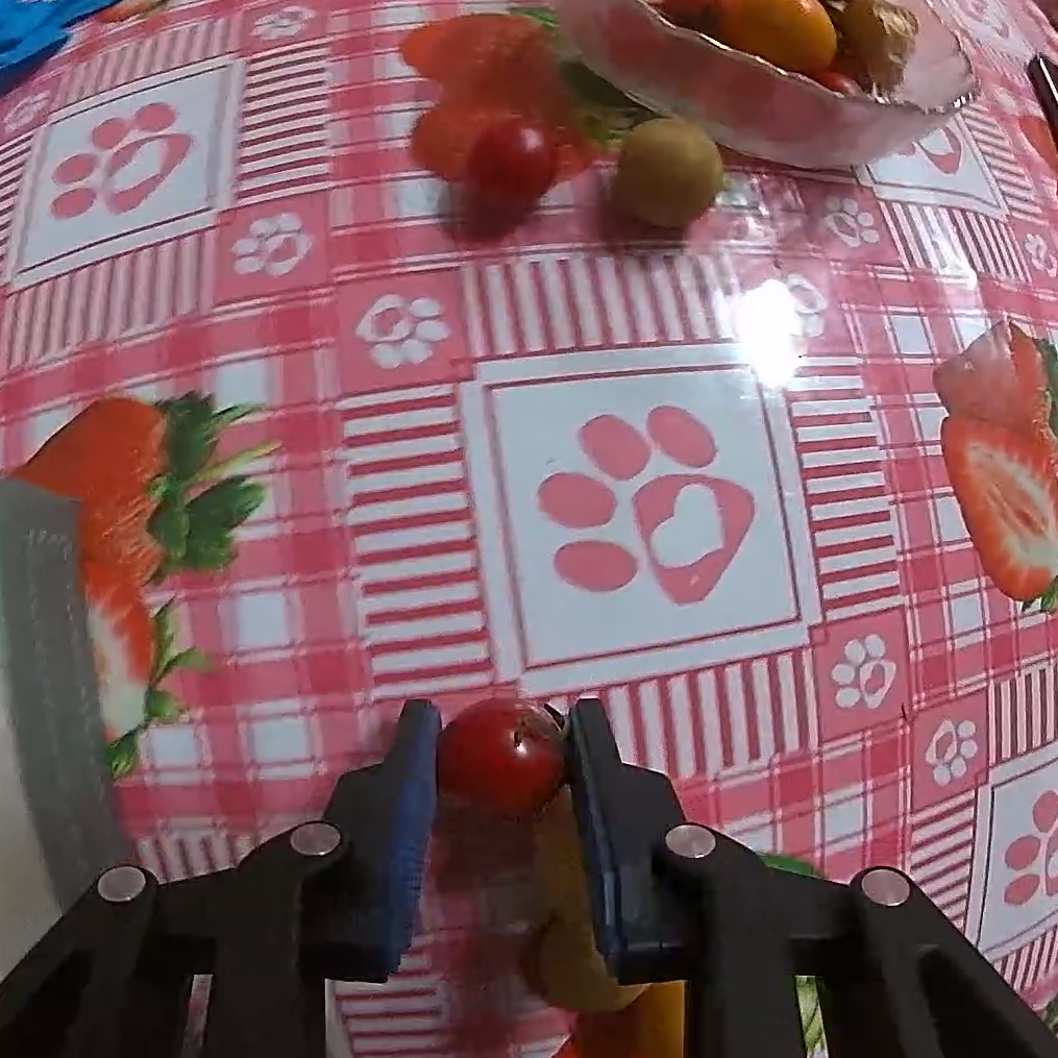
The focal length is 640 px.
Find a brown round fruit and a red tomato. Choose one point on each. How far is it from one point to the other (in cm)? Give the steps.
Brown round fruit: pixel (668, 176), depth ≈ 12.5 cm
Red tomato: pixel (500, 760), depth ≈ 10.8 cm
Gap in the image plane ≈ 12.7 cm
Depth gap = 12.5 − 10.8 = 1.7 cm
Straight-line distance = √(gap in the image plane² + depth gap²) = √(12.7² + 1.7²) = 12.8 cm
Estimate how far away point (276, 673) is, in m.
0.13
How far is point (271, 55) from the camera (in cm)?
14.2
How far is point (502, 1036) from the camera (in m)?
0.13
